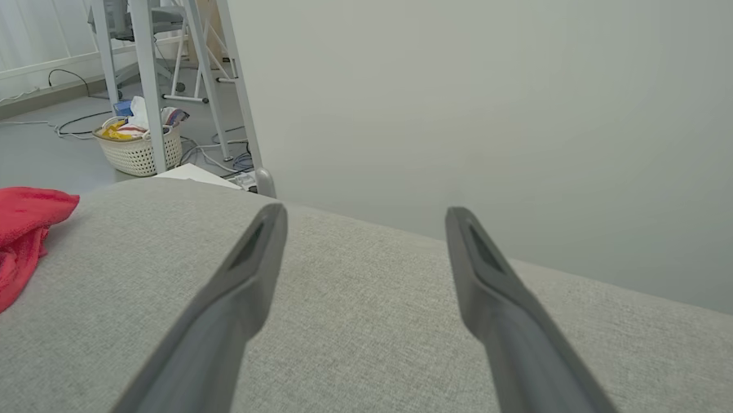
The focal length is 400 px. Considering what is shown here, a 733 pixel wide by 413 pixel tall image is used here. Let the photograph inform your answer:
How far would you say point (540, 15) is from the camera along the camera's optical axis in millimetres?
398

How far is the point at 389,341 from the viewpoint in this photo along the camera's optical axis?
0.24m

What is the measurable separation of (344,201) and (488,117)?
0.30 metres

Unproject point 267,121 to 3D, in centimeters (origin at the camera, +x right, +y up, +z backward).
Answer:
(-17.8, 15.4, -70.7)

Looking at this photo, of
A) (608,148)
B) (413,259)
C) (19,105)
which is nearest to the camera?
(413,259)

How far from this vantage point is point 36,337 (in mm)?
264

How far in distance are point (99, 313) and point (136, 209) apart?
17.9cm

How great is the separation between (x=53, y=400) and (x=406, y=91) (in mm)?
461

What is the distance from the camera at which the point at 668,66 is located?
1.192 feet

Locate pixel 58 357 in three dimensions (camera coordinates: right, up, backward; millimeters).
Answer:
(-195, -96, -247)

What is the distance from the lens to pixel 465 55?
1.504 ft

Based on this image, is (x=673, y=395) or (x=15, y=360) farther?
(x=15, y=360)

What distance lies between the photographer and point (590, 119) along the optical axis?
421mm

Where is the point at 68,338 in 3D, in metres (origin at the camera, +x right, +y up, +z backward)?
(-0.198, -0.088, -0.261)

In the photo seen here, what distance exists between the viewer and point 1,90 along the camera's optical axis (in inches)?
90.59

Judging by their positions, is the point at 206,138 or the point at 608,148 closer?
the point at 608,148

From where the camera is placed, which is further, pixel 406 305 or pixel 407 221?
pixel 407 221

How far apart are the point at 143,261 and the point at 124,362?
11.2cm

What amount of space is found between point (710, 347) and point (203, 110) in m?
2.21

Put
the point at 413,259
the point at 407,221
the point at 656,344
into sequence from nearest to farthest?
1. the point at 656,344
2. the point at 413,259
3. the point at 407,221

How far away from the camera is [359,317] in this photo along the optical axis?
0.864ft

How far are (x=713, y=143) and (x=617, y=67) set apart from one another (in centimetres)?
11.2

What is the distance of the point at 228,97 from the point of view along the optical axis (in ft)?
7.57
